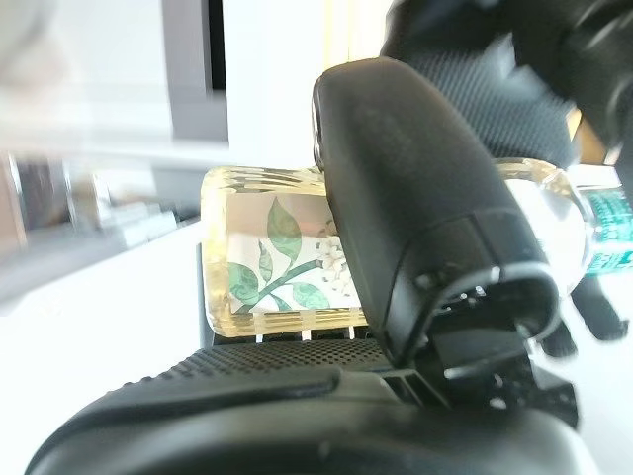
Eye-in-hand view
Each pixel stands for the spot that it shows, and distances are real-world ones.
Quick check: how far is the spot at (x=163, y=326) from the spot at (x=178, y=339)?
That's roughly 1.2 inches.
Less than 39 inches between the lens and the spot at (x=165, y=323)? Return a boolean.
True
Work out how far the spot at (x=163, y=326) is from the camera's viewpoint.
It's 17.5 inches away.
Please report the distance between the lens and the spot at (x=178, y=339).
Roughly 17.8 inches.
